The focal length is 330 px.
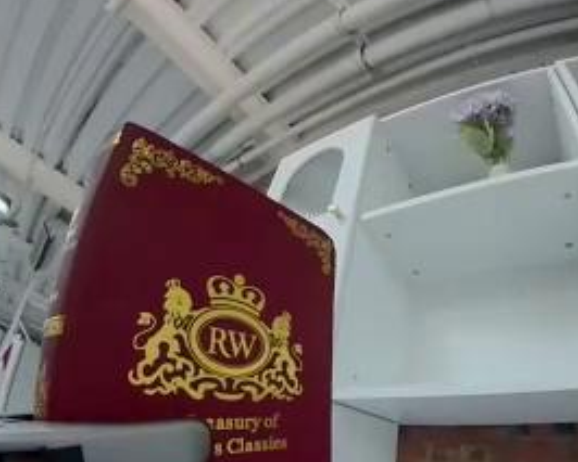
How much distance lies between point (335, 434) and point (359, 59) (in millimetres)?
1320

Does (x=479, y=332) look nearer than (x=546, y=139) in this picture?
Yes

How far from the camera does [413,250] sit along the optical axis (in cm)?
60.9

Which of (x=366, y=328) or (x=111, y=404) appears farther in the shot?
(x=366, y=328)

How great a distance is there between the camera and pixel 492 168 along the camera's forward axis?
1.865 ft

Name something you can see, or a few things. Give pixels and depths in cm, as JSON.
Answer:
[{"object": "small plant", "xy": [485, 126], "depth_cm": 57.5}]

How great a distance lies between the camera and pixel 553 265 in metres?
0.504

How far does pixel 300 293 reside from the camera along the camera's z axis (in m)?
0.228

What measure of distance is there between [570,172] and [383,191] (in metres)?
0.382

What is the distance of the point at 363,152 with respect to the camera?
0.695 meters

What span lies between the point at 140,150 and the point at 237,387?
0.450 feet

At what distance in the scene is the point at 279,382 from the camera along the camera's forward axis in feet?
0.612

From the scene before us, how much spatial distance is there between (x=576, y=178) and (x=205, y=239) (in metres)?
0.489

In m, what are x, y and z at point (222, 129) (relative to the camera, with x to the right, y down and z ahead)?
(-0.389, -0.590, 2.045)

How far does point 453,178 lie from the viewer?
795 mm

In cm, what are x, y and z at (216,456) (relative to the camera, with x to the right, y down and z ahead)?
(-4.4, 10.9, 14.5)

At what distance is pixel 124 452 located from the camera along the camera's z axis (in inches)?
4.24

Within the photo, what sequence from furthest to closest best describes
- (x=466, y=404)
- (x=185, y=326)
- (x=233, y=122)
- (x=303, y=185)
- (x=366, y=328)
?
1. (x=233, y=122)
2. (x=303, y=185)
3. (x=366, y=328)
4. (x=466, y=404)
5. (x=185, y=326)
